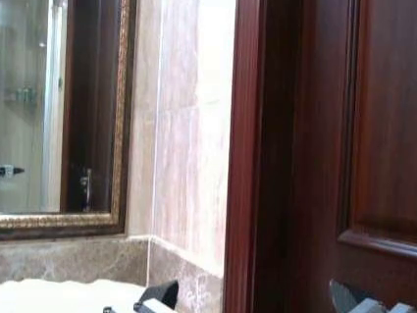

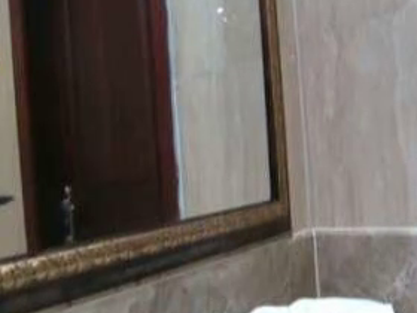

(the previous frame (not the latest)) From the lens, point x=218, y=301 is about 67.5 centimeters away.
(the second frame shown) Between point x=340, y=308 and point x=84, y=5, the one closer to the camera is point x=340, y=308.
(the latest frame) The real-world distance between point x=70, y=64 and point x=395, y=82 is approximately 115.7 centimeters.
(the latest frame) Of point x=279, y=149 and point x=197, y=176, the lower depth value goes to point x=279, y=149.
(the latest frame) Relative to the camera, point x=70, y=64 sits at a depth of 167.8 centimeters.
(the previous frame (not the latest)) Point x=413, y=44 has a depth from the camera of 48.9 centimeters.
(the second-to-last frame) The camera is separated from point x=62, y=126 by 182.8 centimeters.
